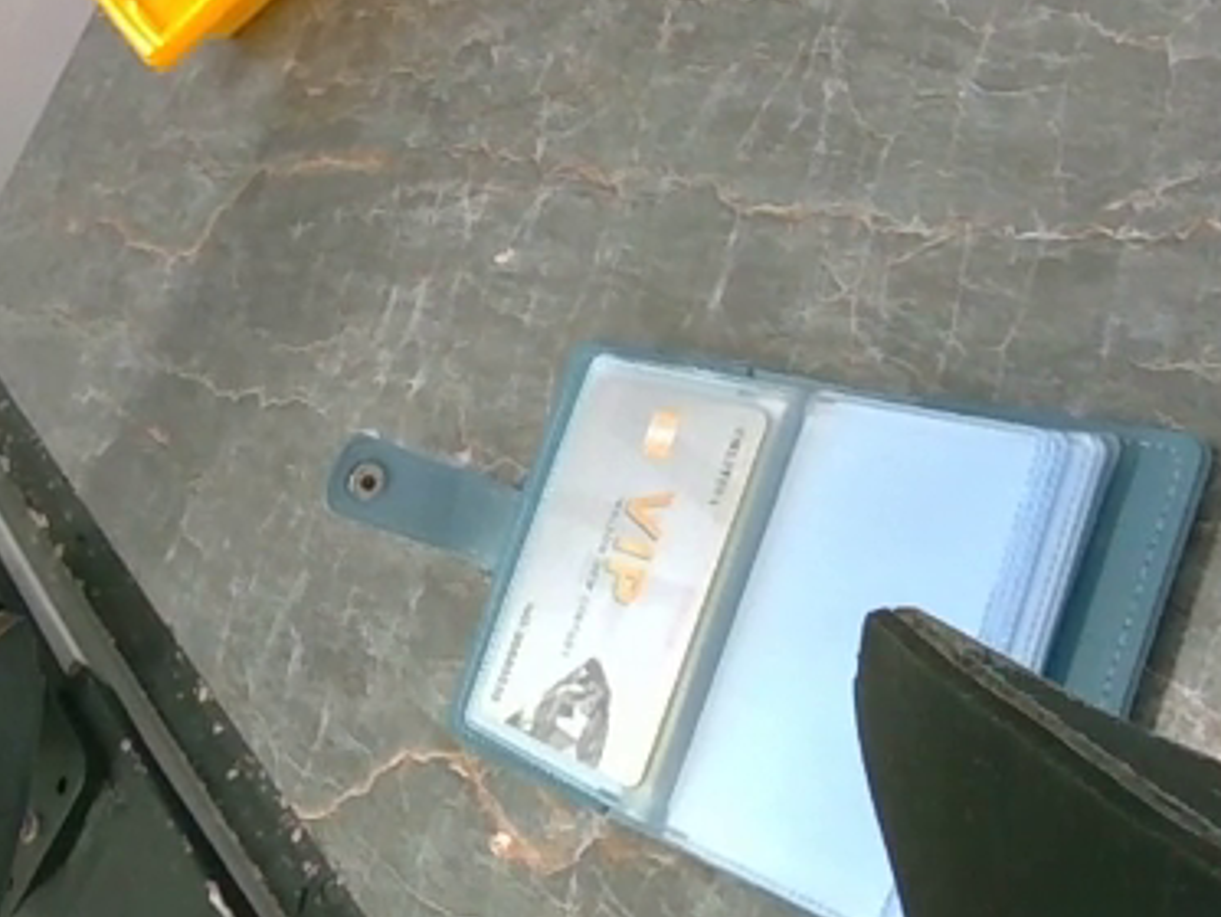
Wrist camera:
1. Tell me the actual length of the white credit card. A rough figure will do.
I'd guess 9 centimetres.
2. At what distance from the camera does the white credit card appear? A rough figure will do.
Around 32 centimetres.
